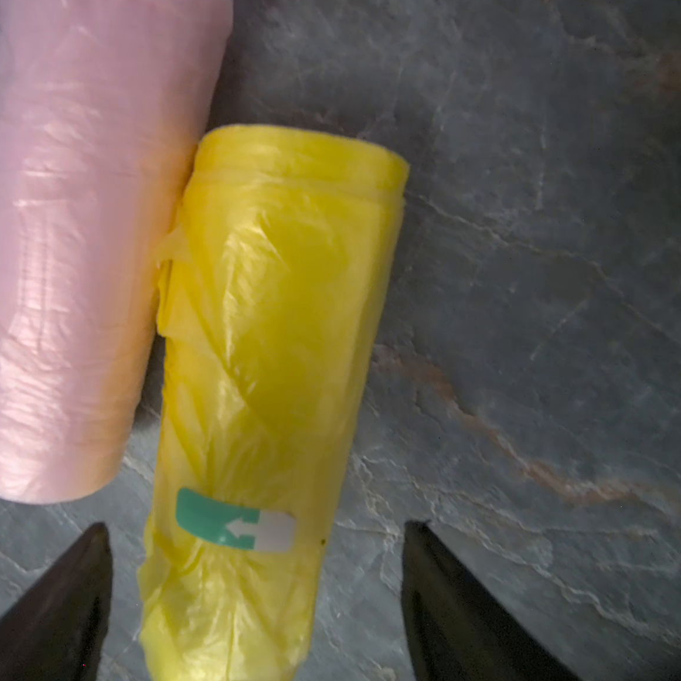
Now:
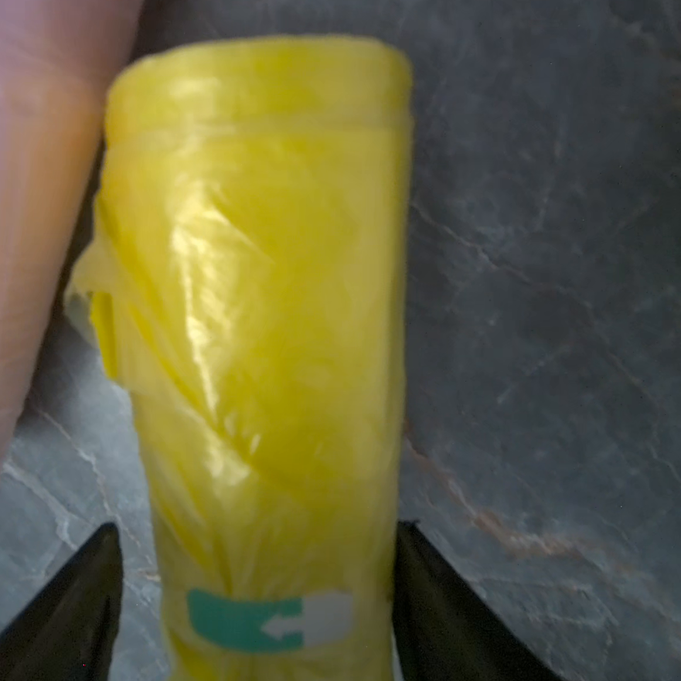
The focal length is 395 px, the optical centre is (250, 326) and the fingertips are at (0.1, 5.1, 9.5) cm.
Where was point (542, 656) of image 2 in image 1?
[618, 609]
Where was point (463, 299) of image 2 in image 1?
[484, 273]
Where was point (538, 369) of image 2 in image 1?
[562, 326]
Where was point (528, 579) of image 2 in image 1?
[591, 527]
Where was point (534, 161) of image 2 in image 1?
[525, 154]
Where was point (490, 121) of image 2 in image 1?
[483, 130]
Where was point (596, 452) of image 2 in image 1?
[632, 396]
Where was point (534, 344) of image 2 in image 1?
[554, 305]
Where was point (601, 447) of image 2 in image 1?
[637, 391]
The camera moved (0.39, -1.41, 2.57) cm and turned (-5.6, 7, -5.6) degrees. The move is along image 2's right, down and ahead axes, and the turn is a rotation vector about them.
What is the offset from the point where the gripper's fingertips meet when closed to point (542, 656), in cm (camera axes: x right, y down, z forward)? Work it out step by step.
Match in image 1: (618, 609)
Lens distortion: small
With the camera's turn undone = (618, 609) rotated by (5.6, -7, 5.6) degrees = (496, 559)
Shift in y = 559 - 656 = -97 px
Pixels from centre = 559 - 326 = 233 px
Depth = (focal length * move down - pixels from centre * move ahead) / shift = (395 * (-1.41) - 233 * 2.57) / (-97) = (-556.95 - 598.81) / (-97) = -1155.76 / (-97) = 11.9 cm
Right of the camera ≈ 8.8 cm
Down from the camera ≈ 9.3 cm
From the fingertips = (right, down, depth) - fingertips = (8.8, 9.3, 11.9) - (0.1, 5.1, 9.5) = (8.7, 4.2, 2.4) cm
Between the fingers? no
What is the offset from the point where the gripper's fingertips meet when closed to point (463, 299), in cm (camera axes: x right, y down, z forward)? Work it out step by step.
Match in image 1: (484, 273)
Lens distortion: small
With the camera's turn undone = (484, 273) rotated by (5.6, -7, 5.6) degrees = (431, 258)
Shift in y = 258 - 299 = -41 px
Pixels from centre = 258 - 326 = -68 px
Depth = (focal length * move down - pixels from centre * move ahead) / shift = (395 * (-1.41) - (-68) * 2.57) / (-41) = (-556.95 - (-174.76)) / (-41) = -382.19 / (-41) = 9.3 cm
Right of the camera = (x - centre x) * depth / focal length = (463 - 250) * 9.3 / 395 = 5.0 cm
Down from the camera = (y - centre y) * depth / focal length = (299 - 326) * 9.3 / 395 = -0.6 cm
From the fingertips = (right, down, depth) - fingertips = (5.0, -0.6, 9.3) - (0.1, 5.1, 9.5) = (4.9, -5.7, -0.2) cm
Between the fingers? no
